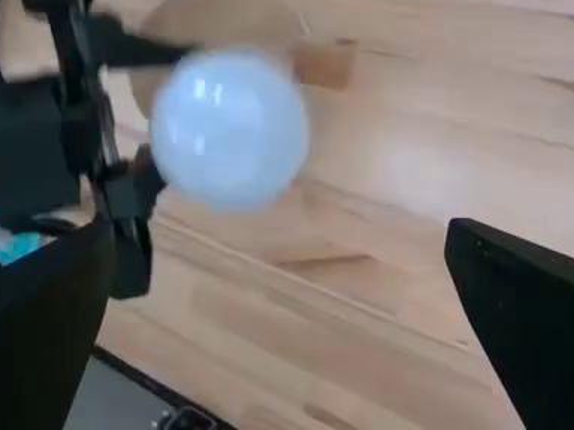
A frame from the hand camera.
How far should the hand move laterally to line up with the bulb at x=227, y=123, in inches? left by 0.7
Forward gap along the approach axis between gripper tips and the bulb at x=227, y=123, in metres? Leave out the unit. 0.061
